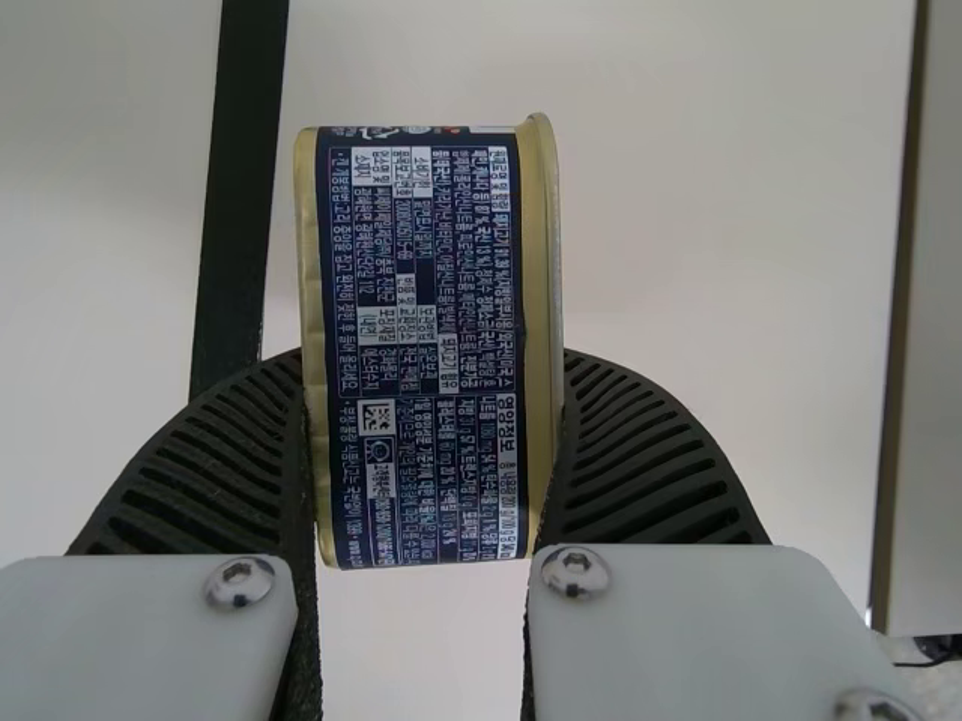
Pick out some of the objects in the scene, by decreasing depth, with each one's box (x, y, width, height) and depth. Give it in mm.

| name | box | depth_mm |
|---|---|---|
| black strip | [869, 0, 61, 632] | 318 |
| black strip | [189, 0, 100, 400] | 227 |

